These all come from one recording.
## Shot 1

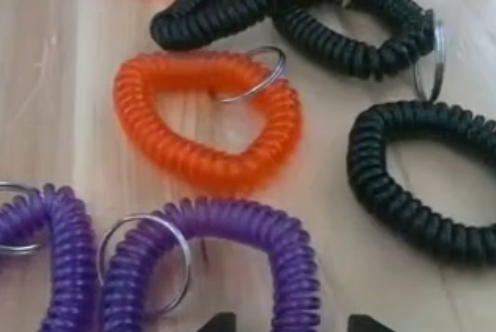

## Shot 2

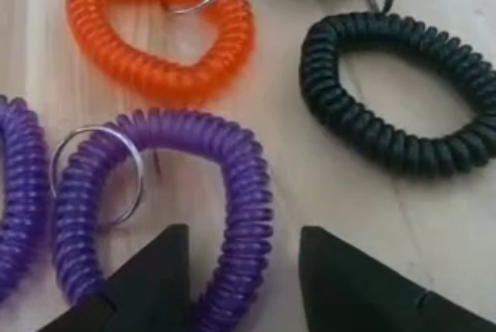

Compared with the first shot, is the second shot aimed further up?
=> no
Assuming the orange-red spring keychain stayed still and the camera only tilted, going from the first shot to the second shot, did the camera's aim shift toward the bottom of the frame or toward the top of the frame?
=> toward the bottom of the frame
